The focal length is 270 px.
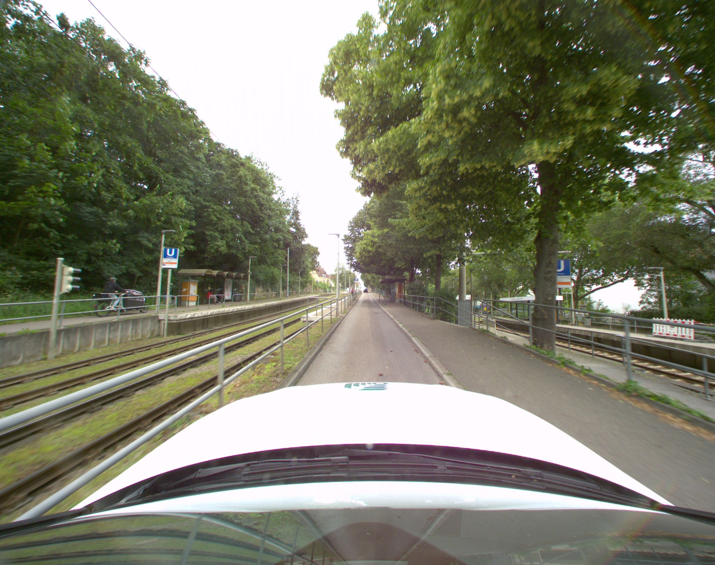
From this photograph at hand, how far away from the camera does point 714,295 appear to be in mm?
19632

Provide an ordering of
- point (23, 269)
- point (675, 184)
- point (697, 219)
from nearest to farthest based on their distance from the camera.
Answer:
point (675, 184)
point (23, 269)
point (697, 219)

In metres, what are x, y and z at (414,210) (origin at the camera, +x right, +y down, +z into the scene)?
(1.14, -1.51, 5.86)

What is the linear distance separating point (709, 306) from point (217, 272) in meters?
37.2

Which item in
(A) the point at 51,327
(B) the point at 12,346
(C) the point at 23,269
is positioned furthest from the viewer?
(C) the point at 23,269

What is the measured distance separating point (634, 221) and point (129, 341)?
115ft

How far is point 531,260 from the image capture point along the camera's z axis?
41.7 meters

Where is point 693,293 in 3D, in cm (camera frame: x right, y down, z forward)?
(3411, 123, 2753)

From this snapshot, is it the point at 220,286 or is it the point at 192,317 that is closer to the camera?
the point at 192,317

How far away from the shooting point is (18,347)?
767cm

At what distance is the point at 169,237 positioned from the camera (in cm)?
1902

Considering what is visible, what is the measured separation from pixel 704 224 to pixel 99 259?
4052 centimetres

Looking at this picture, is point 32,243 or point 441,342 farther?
point 32,243

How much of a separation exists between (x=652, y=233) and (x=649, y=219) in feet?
4.10

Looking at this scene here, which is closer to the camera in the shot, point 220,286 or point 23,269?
point 23,269

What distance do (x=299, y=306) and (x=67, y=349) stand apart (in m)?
27.8

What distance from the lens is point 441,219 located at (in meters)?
7.61

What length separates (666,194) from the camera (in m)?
6.29

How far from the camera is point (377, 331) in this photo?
894 cm

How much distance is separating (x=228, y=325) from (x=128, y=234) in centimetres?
819

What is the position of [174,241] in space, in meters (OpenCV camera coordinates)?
(-13.28, -2.77, 18.93)

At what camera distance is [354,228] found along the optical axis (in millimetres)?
29641

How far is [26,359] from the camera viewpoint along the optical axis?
7.86 metres
